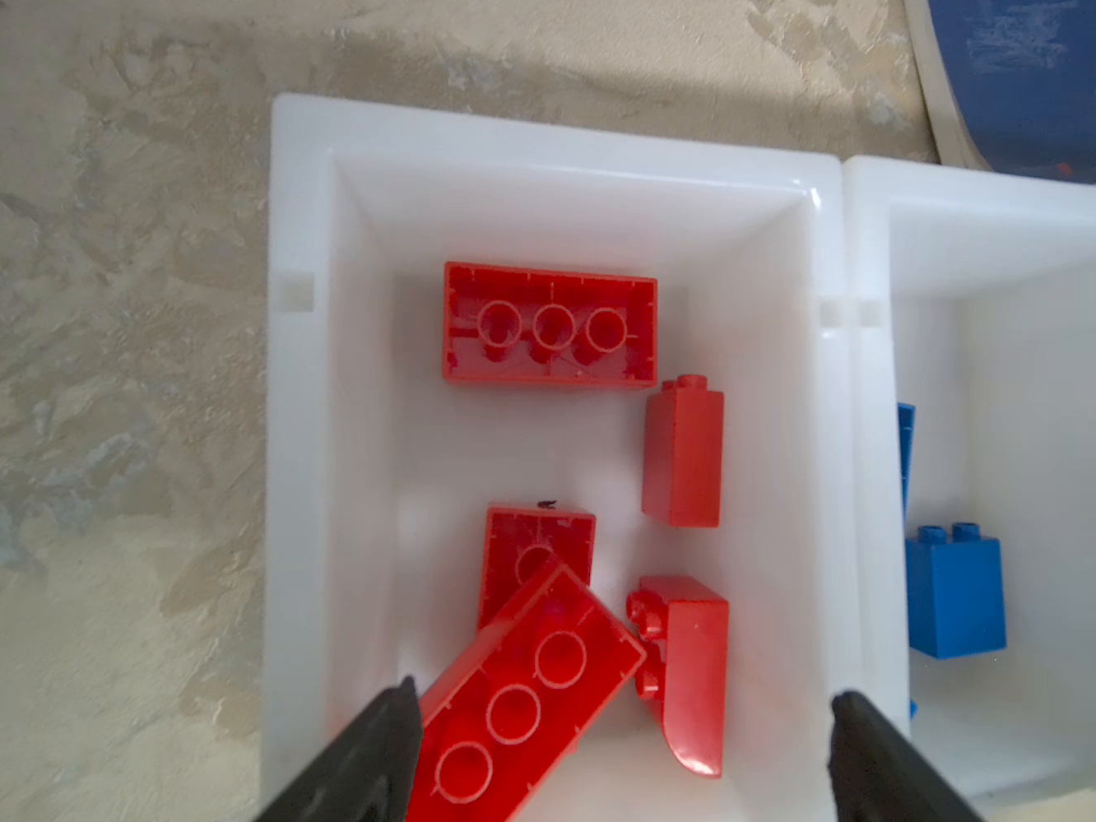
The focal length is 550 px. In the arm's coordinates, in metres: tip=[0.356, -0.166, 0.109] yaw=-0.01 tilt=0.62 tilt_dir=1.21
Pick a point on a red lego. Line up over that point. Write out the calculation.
Red lego: pixel (535, 327)
Going straight down, the gripper lands at: (577, 647)
Error right in the picture ≈ -0.010 m
Error up in the picture ≈ 0.082 m
Picture right, in the arm's axes = (cos(yaw), sin(yaw)) = (cos(-0.01), sin(-0.01)) = (1.000, -0.010)
Picture up, in the arm's axes = (-sin(yaw), cos(yaw)) = (0.010, 1.000)
Move = error right · picture right + error up · picture up = -0.010 · (1.000, -0.010) + 0.082 · (0.010, 1.000) = (-0.009, 0.082) m
Goal = tip + move = (0.356, -0.166) + (-0.009, 0.082) = (0.347, -0.084) m
Length of the move = √((-0.009)² + 0.082²) = 0.082 m
Lined up before the move (within 0.02 m)? 0.082 ≥ 0.02, so no
